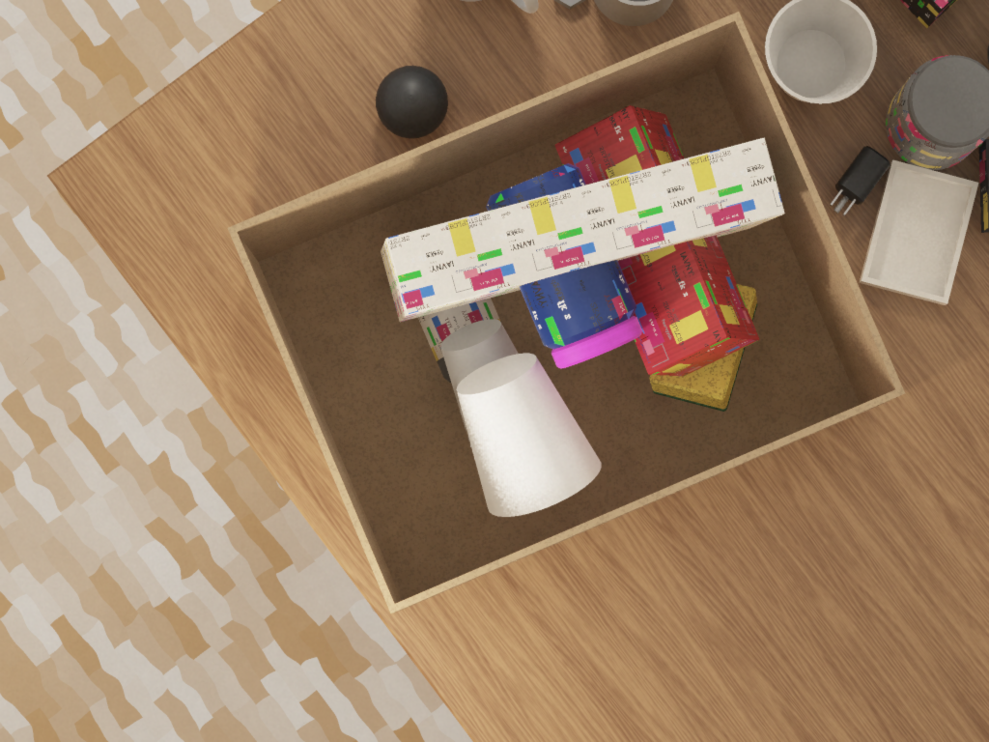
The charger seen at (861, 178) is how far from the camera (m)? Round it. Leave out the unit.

2.5

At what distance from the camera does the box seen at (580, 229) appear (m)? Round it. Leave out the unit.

2.3

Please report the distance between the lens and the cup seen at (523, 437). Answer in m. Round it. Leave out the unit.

2.3

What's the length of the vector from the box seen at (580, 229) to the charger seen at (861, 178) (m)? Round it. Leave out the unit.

0.3

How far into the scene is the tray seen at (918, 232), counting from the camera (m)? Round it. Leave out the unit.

2.5

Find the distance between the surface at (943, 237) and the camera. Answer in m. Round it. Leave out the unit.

2.5

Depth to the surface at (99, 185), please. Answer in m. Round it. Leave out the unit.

2.5

